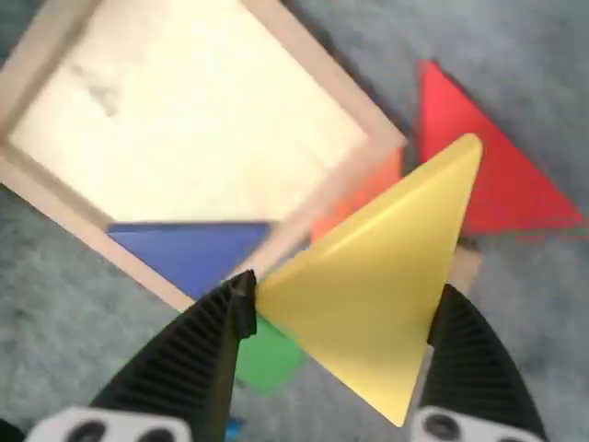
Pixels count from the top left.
Question: Does the camera see pixel (17, 401) at a greater distance than the blue triangle at (188, 253)?
Answer: yes

Question: Need the farther of pixel (155, 300) and pixel (556, 70) from the camera.
Answer: pixel (155, 300)

Question: In this image, which is closer: pixel (478, 395) or pixel (316, 79)?
Answer: pixel (478, 395)

